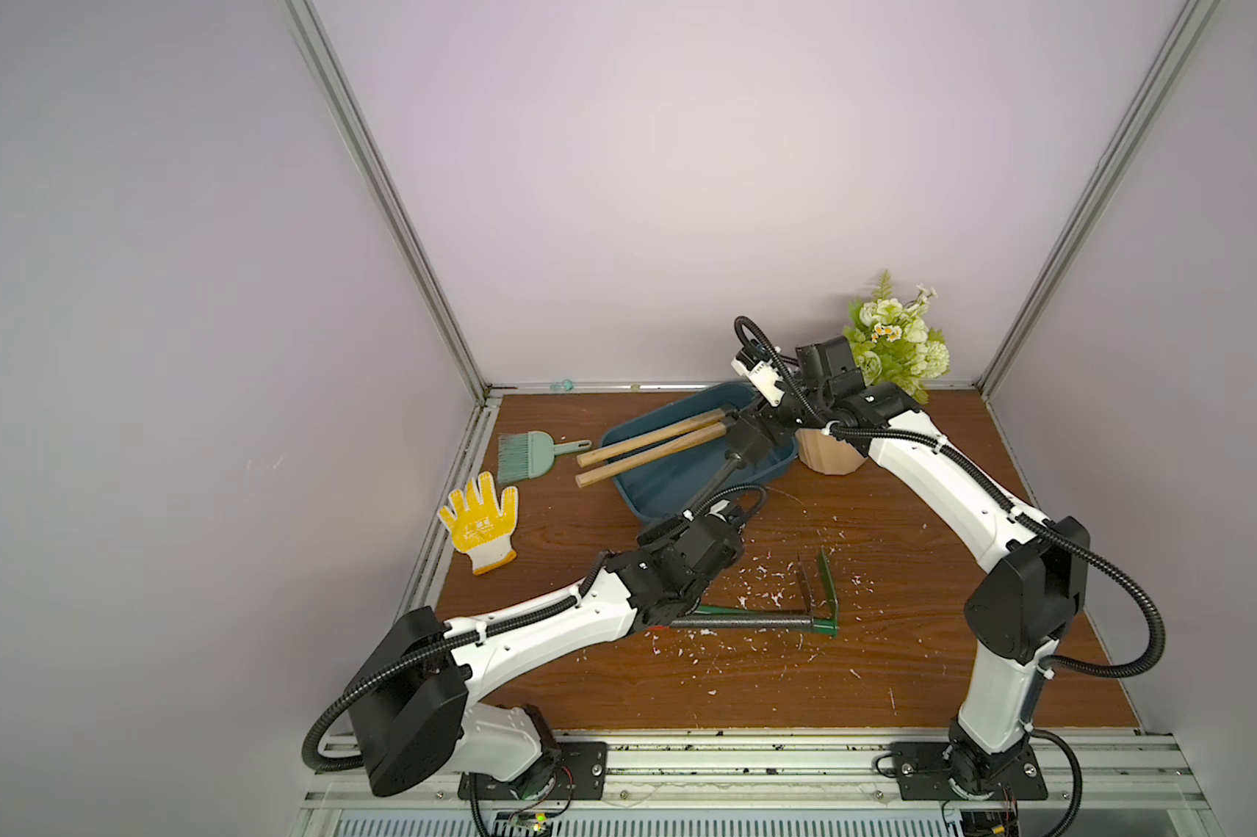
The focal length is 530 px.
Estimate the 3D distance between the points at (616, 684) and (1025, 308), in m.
1.05
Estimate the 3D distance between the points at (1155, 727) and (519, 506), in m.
1.11
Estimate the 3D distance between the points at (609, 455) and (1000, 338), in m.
0.87
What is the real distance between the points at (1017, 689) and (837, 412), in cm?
34.8
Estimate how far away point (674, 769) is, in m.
0.77
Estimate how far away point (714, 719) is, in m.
0.80
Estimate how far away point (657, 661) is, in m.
0.85
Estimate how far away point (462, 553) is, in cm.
97.5
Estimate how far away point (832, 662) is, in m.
0.85
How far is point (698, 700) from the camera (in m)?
0.81
